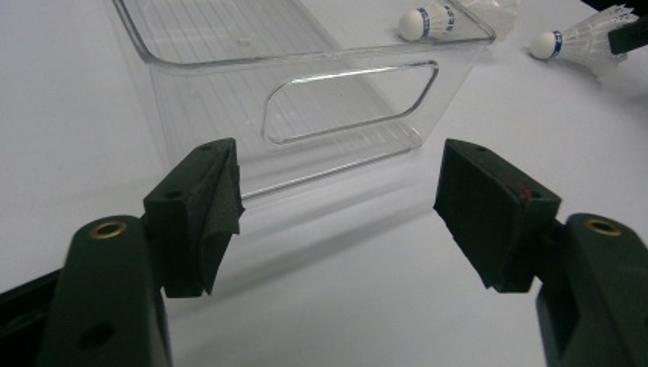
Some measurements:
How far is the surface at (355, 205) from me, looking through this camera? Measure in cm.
Approximately 18 cm.
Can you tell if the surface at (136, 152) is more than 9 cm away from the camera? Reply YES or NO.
YES
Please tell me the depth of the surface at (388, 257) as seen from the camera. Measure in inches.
Estimated at 6 in.
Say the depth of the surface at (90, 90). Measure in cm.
18 cm.
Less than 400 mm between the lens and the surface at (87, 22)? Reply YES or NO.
YES
